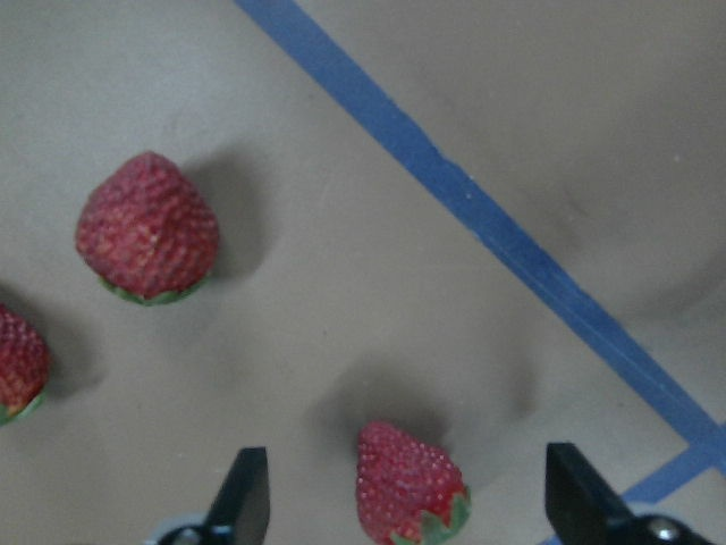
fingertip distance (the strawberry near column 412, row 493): 0.020 meters
